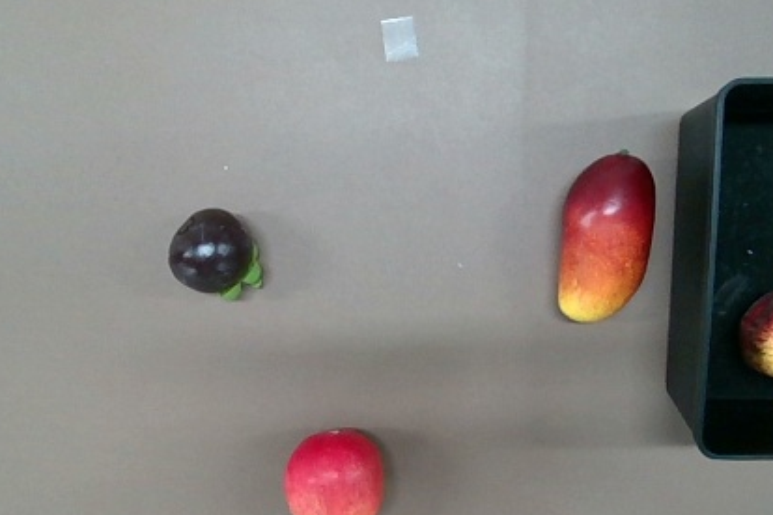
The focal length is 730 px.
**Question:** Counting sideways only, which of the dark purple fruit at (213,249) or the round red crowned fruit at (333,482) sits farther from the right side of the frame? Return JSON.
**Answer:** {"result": "the dark purple fruit"}

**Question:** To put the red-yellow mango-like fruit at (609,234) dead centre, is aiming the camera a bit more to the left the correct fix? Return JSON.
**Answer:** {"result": "no"}

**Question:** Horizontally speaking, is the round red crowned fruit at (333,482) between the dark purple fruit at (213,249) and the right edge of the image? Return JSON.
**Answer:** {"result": "yes"}

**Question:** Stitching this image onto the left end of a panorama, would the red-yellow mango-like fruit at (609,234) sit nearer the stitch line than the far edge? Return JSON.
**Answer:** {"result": "yes"}

